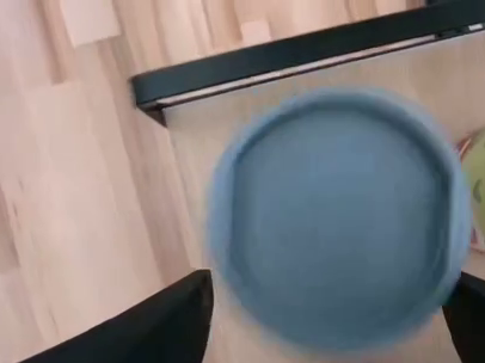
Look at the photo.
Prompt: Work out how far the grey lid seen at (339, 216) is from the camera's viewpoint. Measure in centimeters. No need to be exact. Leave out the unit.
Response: 10

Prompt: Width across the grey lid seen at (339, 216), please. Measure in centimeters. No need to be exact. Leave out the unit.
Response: 7

